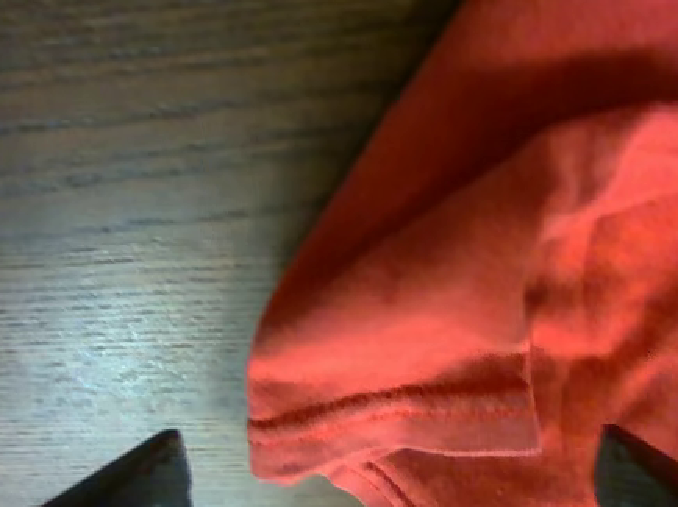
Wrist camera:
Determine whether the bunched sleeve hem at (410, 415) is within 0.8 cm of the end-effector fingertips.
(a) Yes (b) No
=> (b)
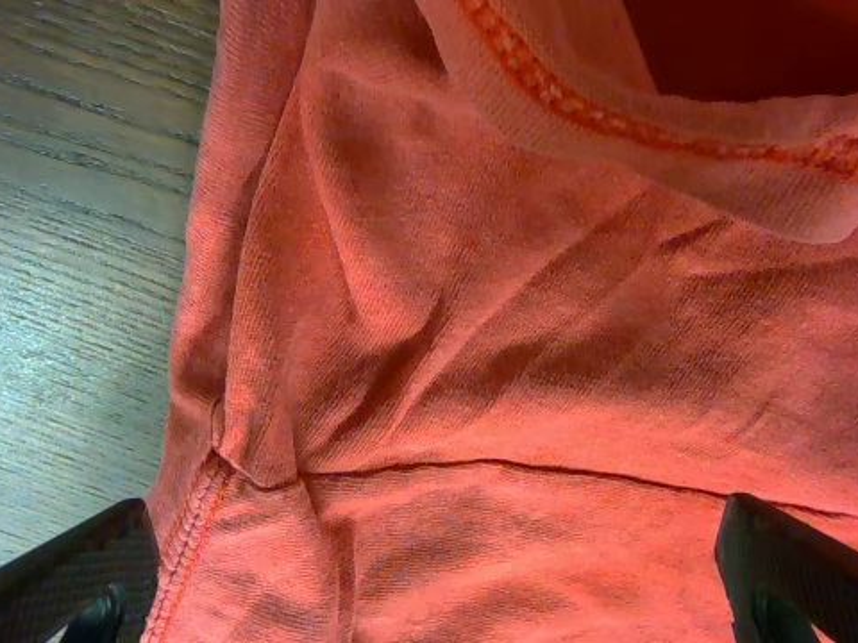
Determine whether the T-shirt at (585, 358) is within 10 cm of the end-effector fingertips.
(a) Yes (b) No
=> (a)
